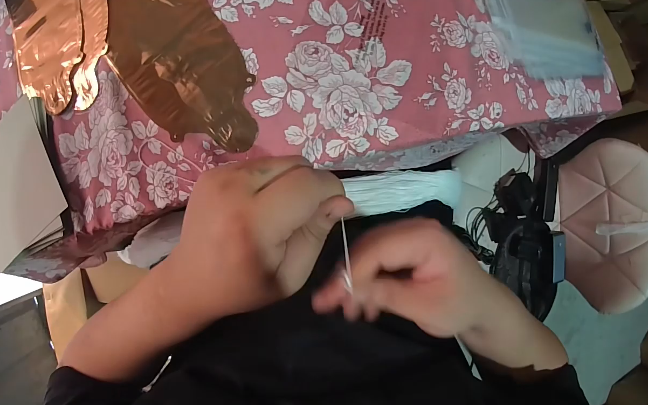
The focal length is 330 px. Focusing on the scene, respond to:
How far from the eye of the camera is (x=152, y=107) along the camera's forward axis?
11.62 inches

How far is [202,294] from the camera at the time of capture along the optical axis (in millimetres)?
199

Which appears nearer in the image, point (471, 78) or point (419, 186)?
point (471, 78)

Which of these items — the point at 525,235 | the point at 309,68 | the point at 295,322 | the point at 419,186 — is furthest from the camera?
the point at 525,235

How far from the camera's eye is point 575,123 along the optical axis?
0.453 metres

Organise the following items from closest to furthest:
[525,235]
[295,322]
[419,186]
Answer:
[295,322] < [419,186] < [525,235]

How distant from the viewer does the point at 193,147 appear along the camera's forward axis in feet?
0.984

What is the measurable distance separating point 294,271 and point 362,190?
316mm

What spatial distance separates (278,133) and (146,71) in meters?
0.160

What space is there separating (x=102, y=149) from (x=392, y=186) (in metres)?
0.399

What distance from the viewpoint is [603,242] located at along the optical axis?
0.589 m

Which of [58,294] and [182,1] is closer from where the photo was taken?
[182,1]

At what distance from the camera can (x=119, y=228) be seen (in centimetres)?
41.3

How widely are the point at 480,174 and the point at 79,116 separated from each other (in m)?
0.730

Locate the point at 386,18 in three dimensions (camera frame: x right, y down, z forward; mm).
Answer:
(71, -200, 318)

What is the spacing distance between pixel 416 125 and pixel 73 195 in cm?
37.2

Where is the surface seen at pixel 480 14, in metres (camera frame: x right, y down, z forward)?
(0.195, -0.232, 0.327)

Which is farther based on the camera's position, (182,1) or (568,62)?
(568,62)

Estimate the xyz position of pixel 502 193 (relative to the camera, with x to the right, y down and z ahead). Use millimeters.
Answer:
(414, -28, 688)

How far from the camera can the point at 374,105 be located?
0.316 m

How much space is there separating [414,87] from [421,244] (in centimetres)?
18.0

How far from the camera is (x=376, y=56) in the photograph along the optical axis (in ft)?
1.041

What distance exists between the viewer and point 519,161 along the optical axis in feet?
2.294
